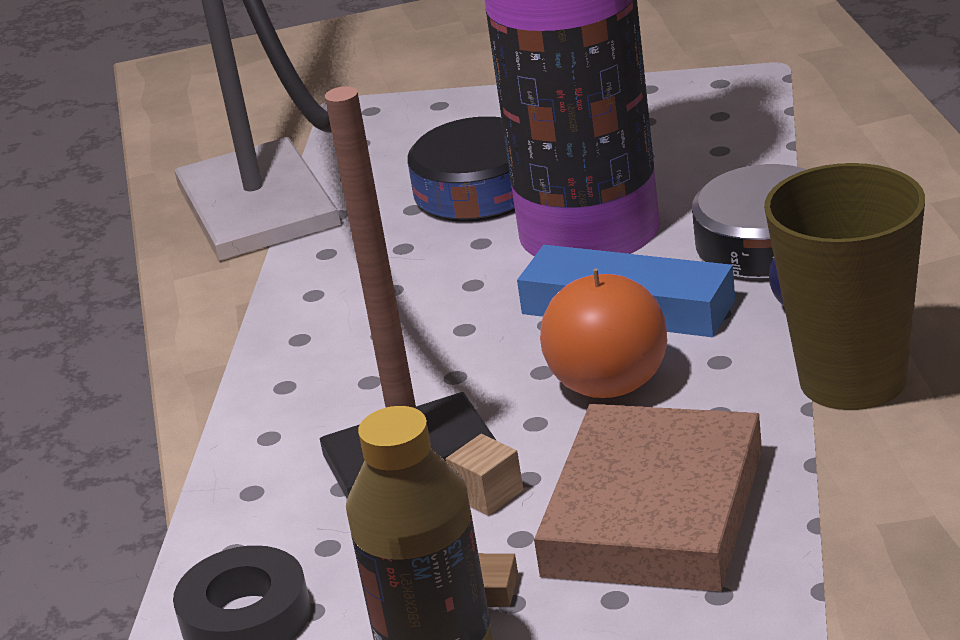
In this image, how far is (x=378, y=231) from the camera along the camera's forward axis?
3.346 feet

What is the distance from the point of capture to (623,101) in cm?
119.9

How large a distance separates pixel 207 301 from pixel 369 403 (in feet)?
0.56

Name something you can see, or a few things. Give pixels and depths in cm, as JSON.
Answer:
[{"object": "block", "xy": [668, 280], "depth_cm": 117.1}, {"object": "cube", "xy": [488, 472], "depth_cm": 103.7}]

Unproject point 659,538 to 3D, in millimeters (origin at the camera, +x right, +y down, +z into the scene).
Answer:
(85, 103, 974)

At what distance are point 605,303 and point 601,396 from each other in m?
0.05

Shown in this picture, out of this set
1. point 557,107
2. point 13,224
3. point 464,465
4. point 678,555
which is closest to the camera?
point 678,555

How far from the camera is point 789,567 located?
982mm

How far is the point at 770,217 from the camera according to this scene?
3.425 ft

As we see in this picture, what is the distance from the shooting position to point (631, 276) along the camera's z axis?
1180 millimetres

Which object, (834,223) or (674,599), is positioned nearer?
(674,599)

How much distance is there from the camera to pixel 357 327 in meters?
1.22

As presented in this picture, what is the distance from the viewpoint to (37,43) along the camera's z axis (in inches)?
127.02

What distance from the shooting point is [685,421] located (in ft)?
3.45

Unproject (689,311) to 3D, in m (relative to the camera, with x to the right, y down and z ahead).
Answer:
(0.117, -0.005, 1.155)

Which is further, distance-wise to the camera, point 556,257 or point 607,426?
point 556,257

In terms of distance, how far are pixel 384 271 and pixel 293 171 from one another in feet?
1.16

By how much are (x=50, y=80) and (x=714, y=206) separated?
2063mm
